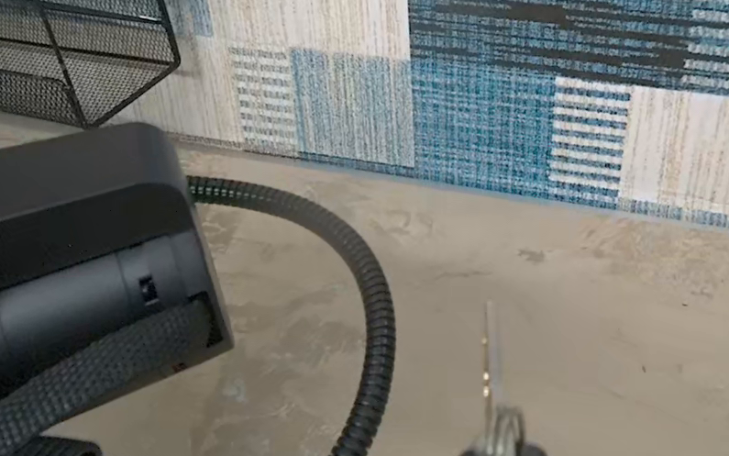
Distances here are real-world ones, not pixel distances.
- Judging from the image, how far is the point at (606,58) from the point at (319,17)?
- I'd say 27.7 centimeters.
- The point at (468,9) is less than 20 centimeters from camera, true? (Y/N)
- N.
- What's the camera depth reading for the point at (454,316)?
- That's 47.0 centimeters.
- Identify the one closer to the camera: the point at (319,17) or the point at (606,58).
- Closer: the point at (606,58)
